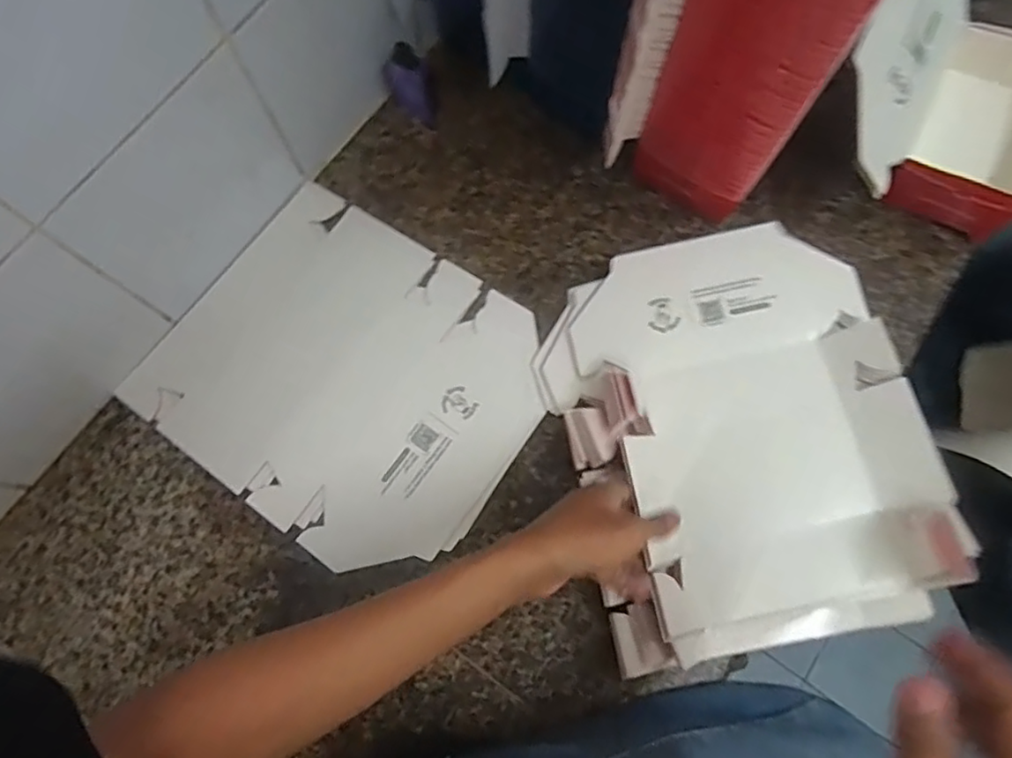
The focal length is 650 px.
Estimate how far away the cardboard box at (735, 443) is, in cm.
57.5
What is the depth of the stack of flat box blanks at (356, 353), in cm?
62.8
